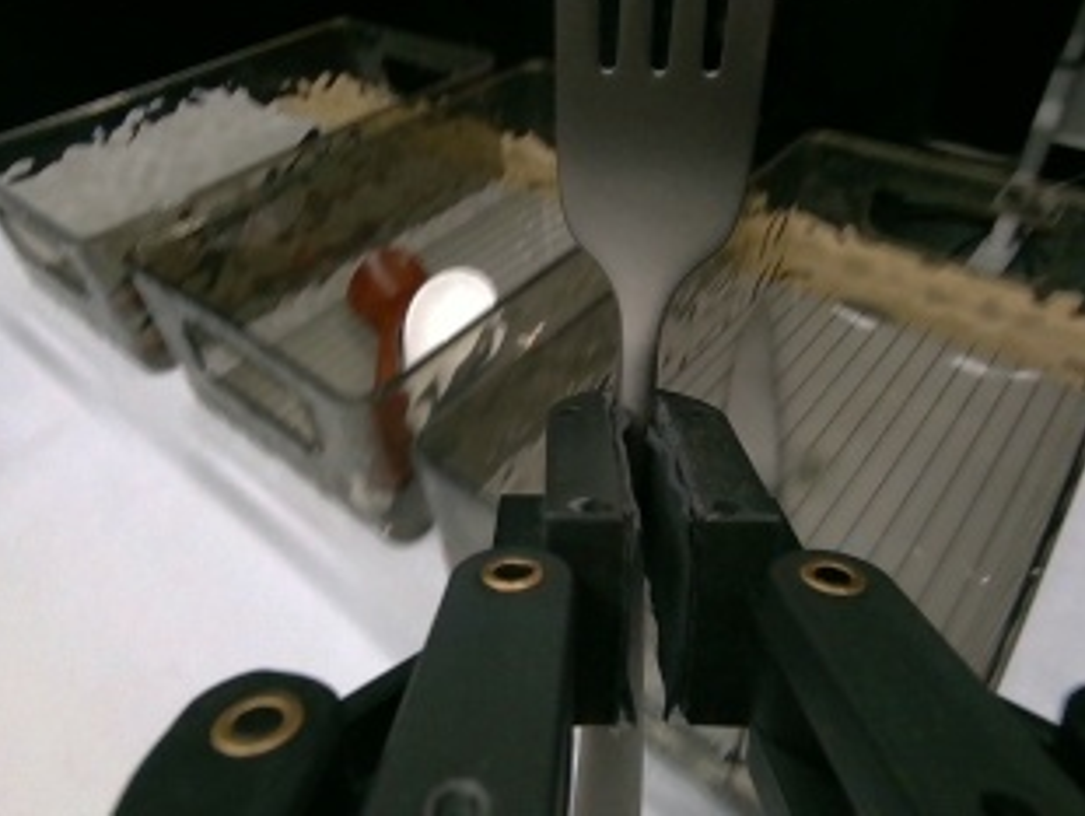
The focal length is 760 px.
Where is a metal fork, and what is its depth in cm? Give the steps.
Location: (663, 141)
Edges: (561, 196), (740, 196)
Size in the image = 740 - 561 = 179 px
True size ≈ 2.2 cm
Depth = focal length · true size / size in the image = 760 · 2.2 / 179 = 9.3 cm
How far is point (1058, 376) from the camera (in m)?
0.33
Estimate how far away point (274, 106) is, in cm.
52.3
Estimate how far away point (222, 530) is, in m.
0.30
